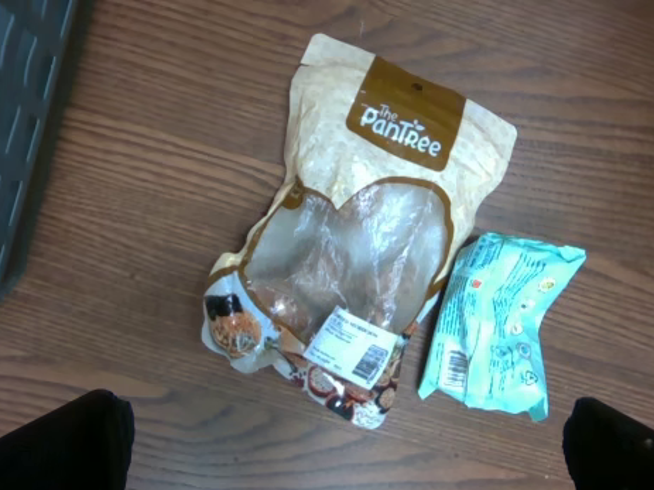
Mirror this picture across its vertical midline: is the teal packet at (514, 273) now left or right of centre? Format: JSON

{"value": "left"}

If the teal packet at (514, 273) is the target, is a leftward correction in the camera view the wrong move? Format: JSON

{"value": "yes"}

